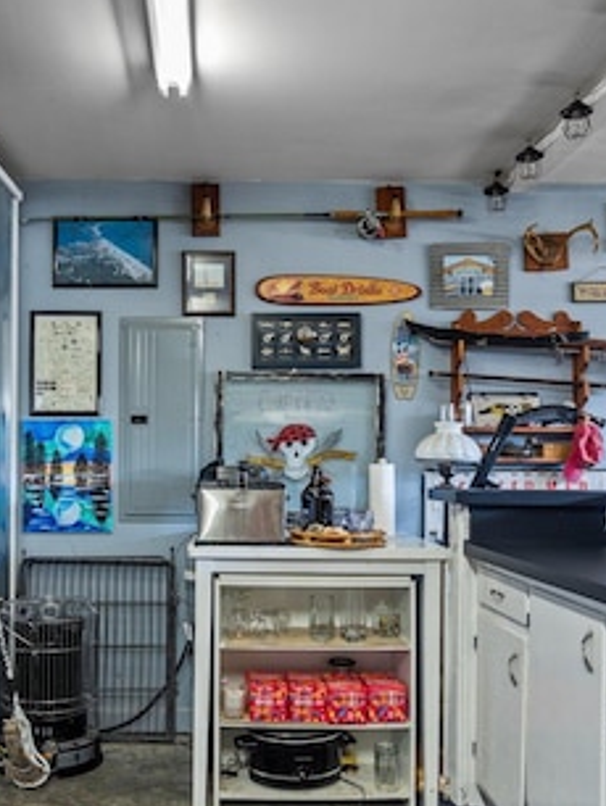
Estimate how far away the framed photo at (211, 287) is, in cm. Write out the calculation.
Opposite edges: (208, 250), (208, 317)
Physical size ~ 30.7 cm
Size in pixels = 317 - 250 = 67 px
Focal length ~ 750 px
Depth = focal length * physical size / size in pixels = 750 * 30.7 / 67 = 343.7 cm
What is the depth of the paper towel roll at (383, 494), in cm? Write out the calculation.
Opposite edges: (386, 458), (386, 540)
Physical size ~ 32.4 cm
Size in pixels = 540 - 458 = 82 px
Depth = focal length * physical size / size in pixels = 750 * 32.4 / 82 = 296.3 cm
